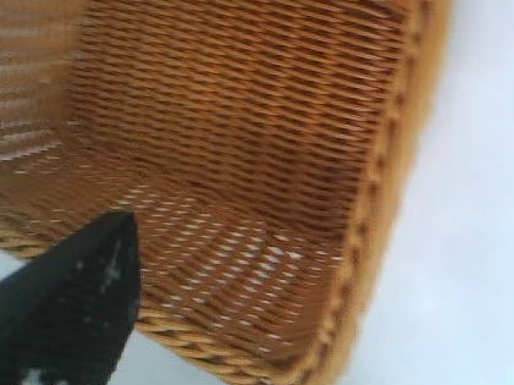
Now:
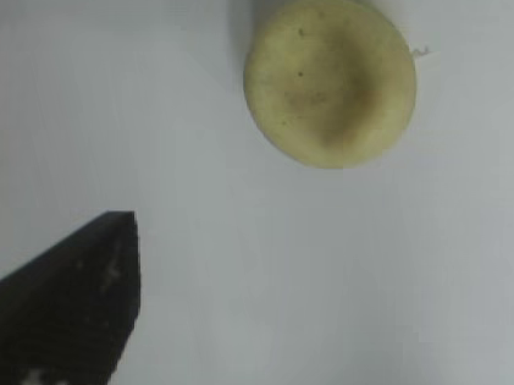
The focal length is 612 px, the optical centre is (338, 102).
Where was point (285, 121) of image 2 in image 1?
out of view
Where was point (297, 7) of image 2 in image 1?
out of view
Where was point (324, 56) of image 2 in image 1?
out of view
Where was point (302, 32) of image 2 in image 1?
out of view
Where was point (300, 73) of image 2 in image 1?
out of view
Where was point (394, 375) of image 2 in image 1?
out of view
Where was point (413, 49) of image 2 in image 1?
out of view
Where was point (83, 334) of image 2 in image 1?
on the gripper
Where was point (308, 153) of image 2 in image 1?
out of view
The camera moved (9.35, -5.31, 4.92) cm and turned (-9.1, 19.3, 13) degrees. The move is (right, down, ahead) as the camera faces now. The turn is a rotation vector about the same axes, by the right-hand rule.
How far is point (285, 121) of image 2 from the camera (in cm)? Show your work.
In image 1: out of view, so can't triangulate
Estimated depth ≈ 19.8 cm
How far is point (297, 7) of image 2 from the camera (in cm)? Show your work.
In image 1: out of view, so can't triangulate
Estimated depth ≈ 19.9 cm
